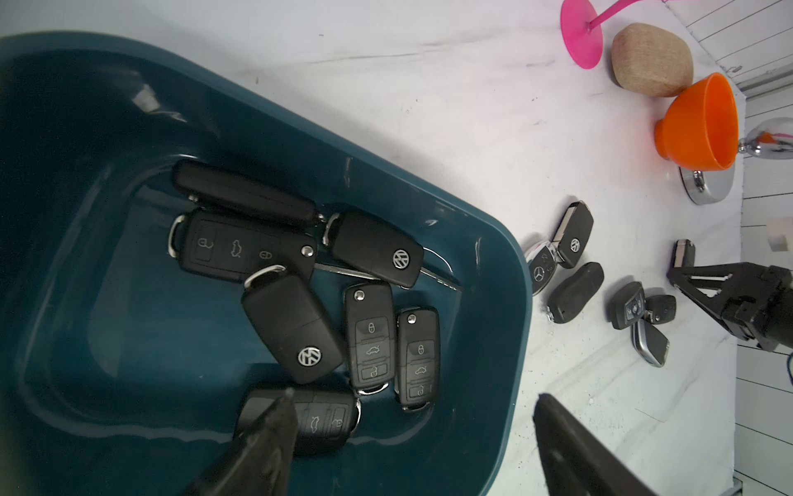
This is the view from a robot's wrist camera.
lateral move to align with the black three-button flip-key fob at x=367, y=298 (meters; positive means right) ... -0.026
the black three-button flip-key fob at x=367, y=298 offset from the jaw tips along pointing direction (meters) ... 0.078
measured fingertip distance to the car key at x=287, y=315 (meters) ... 0.081
